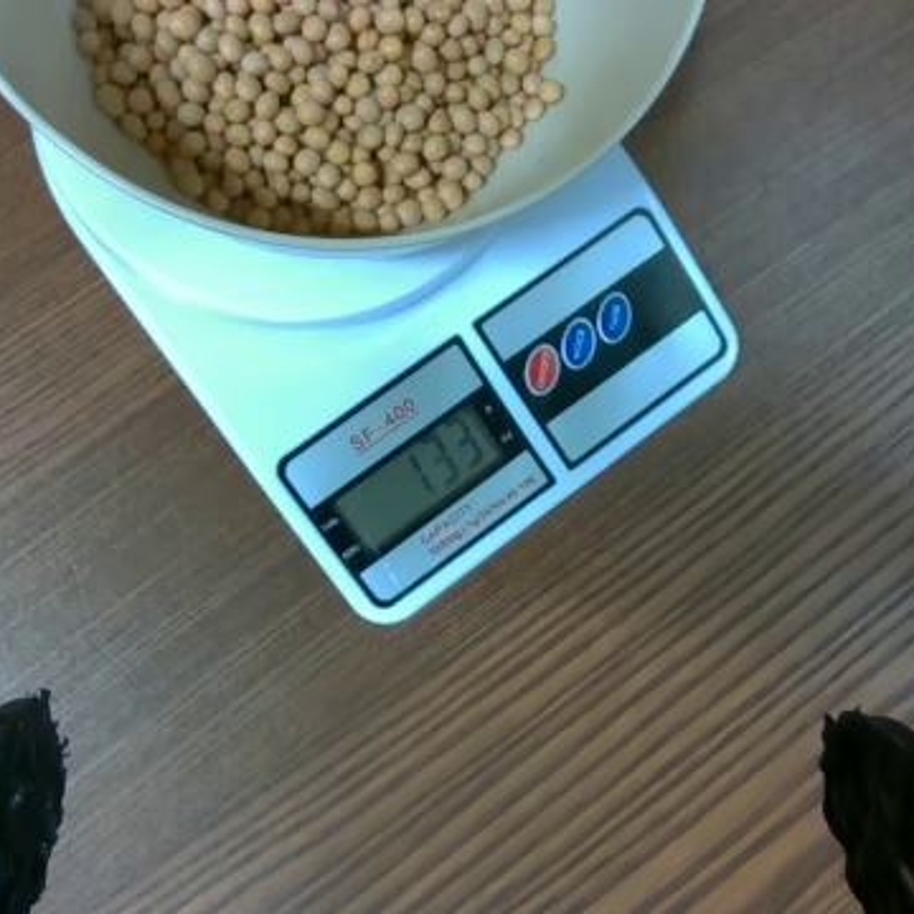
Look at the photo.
> To move the bowl at <623, 36> toward the middle of the image, do I slide it left or right?
left
> A puck slides from the bowl at <623, 36> horizontally toward the right border of the image. Will it go over the image's central vertical line?
no
